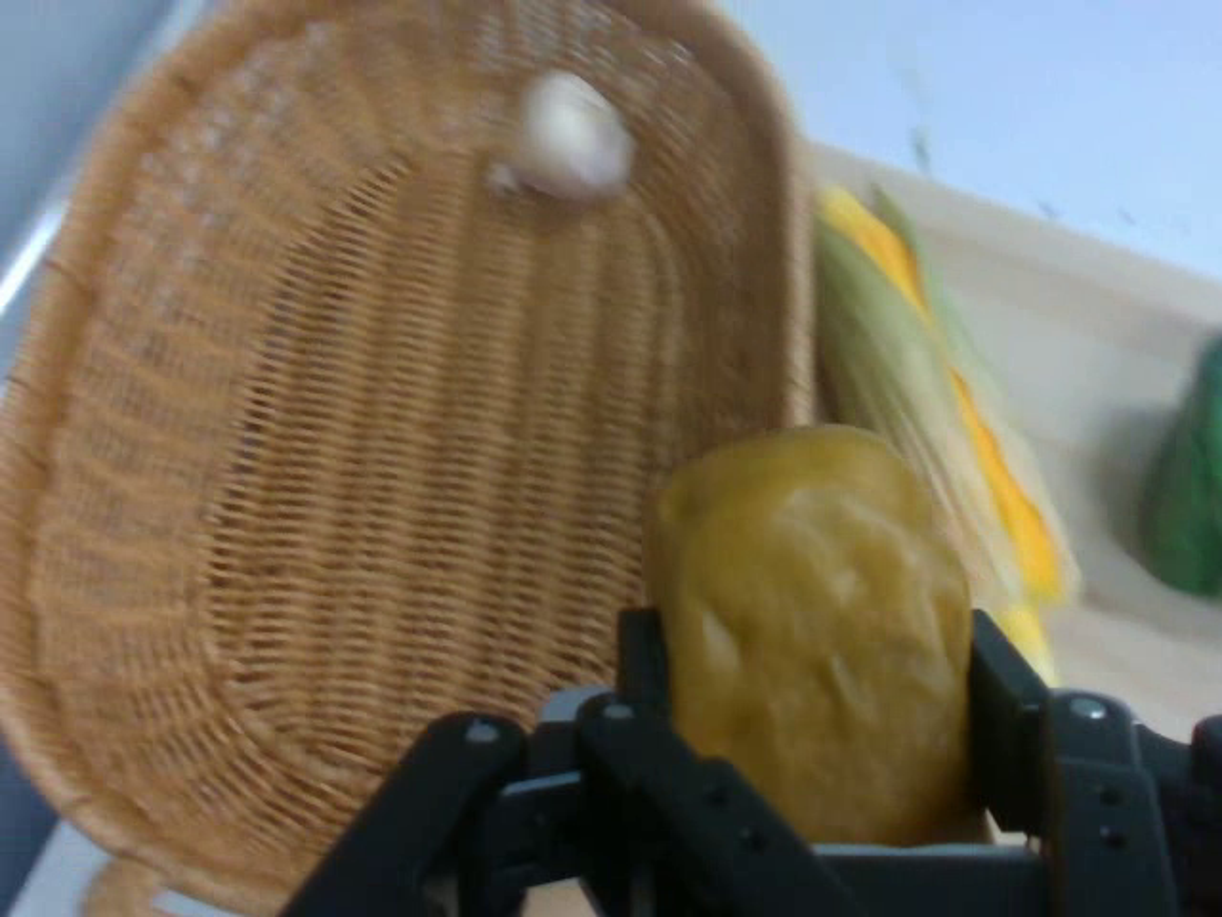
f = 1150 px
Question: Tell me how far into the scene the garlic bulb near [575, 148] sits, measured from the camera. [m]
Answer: 0.444 m

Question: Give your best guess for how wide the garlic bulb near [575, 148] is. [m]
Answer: 0.047 m

